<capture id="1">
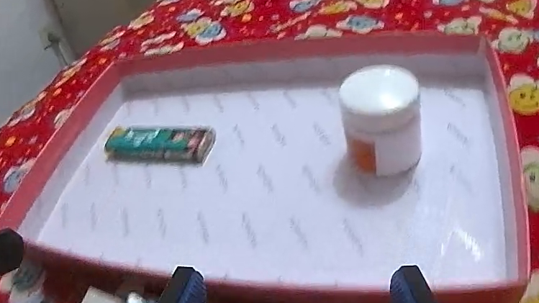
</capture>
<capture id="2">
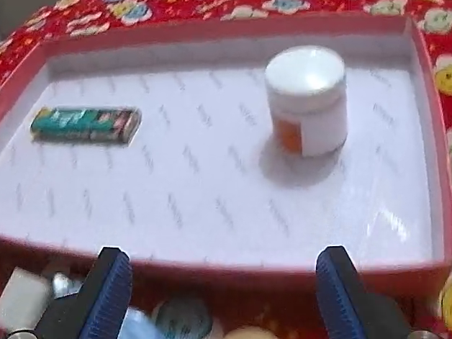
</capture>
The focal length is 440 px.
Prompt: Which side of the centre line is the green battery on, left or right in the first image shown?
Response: Left.

